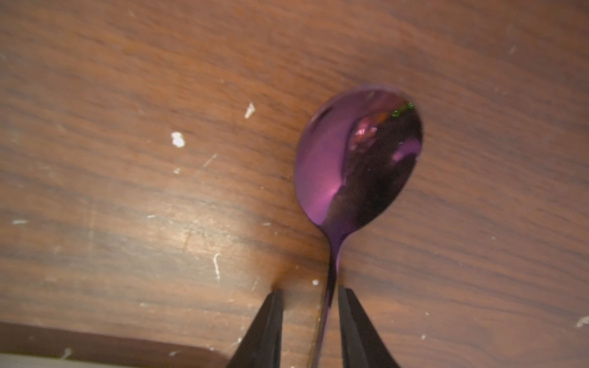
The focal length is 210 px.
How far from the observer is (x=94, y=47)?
0.06m

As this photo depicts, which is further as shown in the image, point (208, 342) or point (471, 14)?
point (208, 342)

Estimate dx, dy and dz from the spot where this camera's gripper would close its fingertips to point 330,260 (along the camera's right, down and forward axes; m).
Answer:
(0.012, -0.020, -0.005)

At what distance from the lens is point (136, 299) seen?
3.74 inches

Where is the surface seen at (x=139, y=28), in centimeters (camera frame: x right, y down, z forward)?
(-5.0, -4.4, 6.2)

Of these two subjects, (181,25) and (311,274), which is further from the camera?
(311,274)

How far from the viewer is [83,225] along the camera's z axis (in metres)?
0.08

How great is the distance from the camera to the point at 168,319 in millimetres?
100

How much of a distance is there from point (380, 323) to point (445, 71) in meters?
0.11

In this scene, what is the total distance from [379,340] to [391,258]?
4.0 cm

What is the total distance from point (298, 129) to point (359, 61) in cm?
2.9

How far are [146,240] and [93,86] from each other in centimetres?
5.5

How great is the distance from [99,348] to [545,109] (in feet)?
0.72

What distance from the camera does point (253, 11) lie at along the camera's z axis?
0.206 ft

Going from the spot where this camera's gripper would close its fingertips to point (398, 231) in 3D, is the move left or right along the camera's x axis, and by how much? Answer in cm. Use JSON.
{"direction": "right", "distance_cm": 4.1}

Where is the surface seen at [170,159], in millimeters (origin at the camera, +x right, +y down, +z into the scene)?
(-49, -9, 76)

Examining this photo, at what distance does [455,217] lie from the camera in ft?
0.29

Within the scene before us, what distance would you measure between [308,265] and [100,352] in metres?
0.12

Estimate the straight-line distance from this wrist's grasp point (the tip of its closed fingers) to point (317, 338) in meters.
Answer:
0.03

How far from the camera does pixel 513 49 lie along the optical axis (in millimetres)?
70

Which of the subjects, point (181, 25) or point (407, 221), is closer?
point (181, 25)

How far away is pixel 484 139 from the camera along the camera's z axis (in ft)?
0.26

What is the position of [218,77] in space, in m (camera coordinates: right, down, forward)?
(-0.028, -0.033, 0.068)

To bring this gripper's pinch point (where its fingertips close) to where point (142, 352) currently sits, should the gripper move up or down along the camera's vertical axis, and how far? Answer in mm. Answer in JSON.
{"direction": "down", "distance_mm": 30}

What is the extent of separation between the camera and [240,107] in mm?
71
